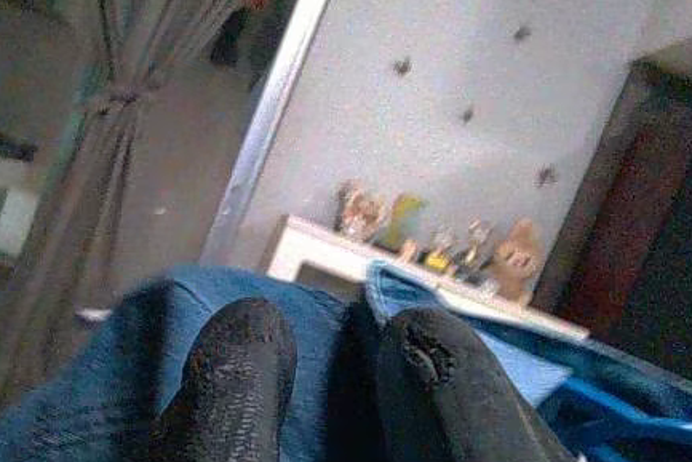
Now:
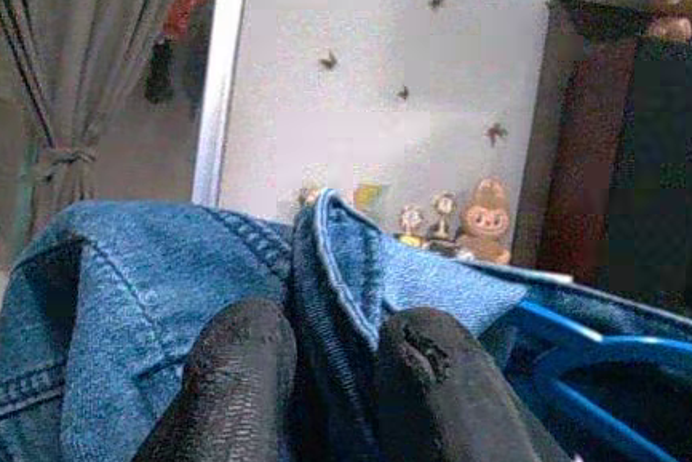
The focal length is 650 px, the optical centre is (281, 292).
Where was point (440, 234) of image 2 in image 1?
[468, 259]
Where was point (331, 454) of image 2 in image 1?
moved
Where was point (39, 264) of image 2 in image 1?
moved
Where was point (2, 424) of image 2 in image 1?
moved
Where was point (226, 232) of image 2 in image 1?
moved
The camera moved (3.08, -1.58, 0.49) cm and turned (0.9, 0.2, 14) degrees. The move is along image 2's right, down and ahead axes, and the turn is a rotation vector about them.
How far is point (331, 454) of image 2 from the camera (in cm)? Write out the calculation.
In image 1: it moved, so can't triangulate
Depth ≈ 11.7 cm
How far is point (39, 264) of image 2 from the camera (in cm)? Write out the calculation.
In image 1: it moved, so can't triangulate
Depth ≈ 15.5 cm
